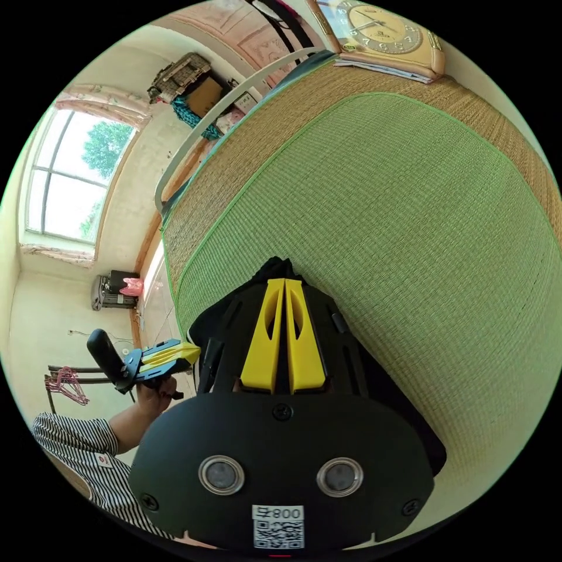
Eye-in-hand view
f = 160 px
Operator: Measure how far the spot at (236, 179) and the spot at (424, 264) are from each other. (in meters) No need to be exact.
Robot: 0.36 m
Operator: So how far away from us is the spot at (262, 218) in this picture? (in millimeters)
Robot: 245 mm
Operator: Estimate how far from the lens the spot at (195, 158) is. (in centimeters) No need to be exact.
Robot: 172 cm
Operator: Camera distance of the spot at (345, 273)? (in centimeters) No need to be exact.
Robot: 18 cm
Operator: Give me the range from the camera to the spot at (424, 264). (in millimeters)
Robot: 132 mm
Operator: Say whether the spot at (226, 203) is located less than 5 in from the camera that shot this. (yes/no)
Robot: no
